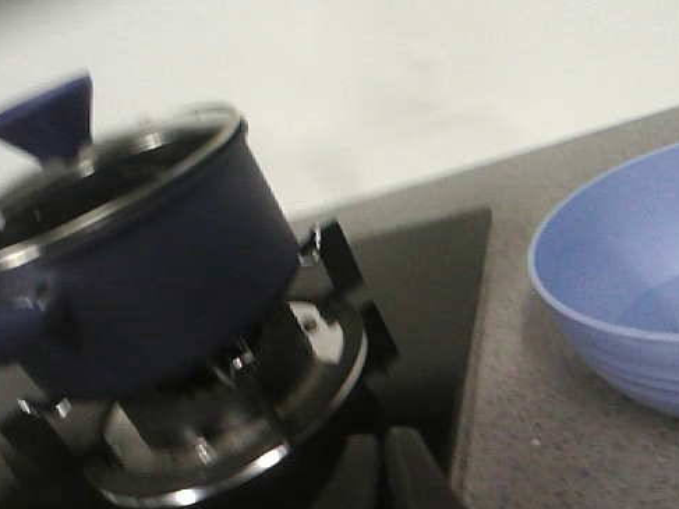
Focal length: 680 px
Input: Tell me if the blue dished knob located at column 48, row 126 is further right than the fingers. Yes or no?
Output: no
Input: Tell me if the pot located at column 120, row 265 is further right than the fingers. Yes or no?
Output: no
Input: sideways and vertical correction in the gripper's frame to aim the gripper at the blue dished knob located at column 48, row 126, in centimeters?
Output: 15.7 centimeters left; 3.2 centimeters up
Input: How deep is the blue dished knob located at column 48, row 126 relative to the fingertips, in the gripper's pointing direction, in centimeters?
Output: 23.3 centimeters
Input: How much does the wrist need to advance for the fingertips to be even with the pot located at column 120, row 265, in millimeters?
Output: 182 millimeters
